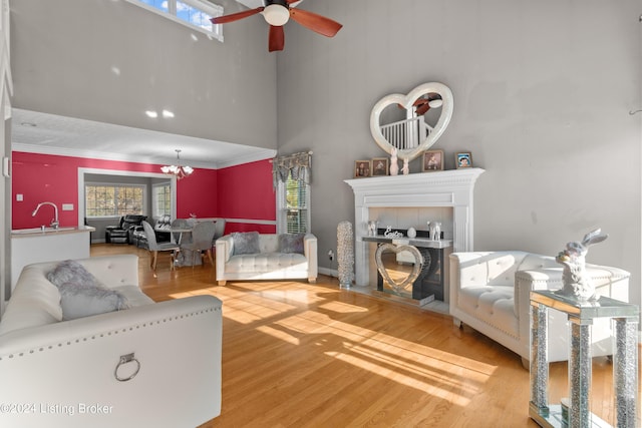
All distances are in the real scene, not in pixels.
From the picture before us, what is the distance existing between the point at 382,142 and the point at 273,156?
2.88 m

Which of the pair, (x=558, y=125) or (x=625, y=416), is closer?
(x=625, y=416)

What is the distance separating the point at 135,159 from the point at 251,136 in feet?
11.5

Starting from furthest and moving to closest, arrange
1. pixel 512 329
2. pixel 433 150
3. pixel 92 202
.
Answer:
pixel 92 202 → pixel 433 150 → pixel 512 329

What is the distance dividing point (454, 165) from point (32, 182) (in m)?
7.69

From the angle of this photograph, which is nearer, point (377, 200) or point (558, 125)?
point (558, 125)

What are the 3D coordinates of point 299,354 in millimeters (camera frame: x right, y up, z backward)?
(-179, -1162, -2529)

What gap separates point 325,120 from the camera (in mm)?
5359

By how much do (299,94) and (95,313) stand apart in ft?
17.0

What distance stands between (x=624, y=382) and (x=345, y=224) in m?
3.40

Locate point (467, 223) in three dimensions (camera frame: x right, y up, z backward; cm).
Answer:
(174, -11, -361)

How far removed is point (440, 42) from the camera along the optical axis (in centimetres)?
388

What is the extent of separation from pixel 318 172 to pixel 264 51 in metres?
2.82

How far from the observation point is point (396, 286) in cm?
399

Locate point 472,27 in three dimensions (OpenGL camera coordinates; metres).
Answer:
(1.80, 2.21, -3.61)

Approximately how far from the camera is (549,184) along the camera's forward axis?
3100 millimetres

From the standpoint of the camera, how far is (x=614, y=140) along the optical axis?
2.76 m

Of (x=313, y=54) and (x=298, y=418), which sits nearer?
(x=298, y=418)

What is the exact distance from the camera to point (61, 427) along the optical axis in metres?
1.19

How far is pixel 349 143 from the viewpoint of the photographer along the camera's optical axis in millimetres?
4973

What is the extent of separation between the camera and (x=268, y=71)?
6230 millimetres

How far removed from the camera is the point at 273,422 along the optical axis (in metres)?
1.73

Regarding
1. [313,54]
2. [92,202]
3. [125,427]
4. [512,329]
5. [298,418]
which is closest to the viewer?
[125,427]
